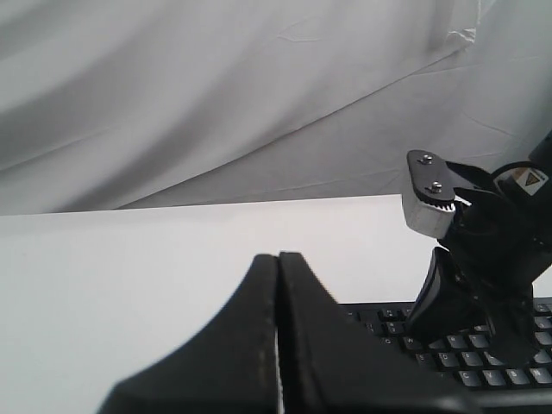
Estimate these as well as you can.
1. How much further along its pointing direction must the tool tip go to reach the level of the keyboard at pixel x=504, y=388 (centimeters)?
8.5
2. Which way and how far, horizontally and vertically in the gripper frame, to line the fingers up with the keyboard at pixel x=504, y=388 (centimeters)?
12.8 right and 11.8 down
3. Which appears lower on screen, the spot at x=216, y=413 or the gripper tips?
the spot at x=216, y=413
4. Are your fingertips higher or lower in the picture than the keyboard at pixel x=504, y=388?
higher
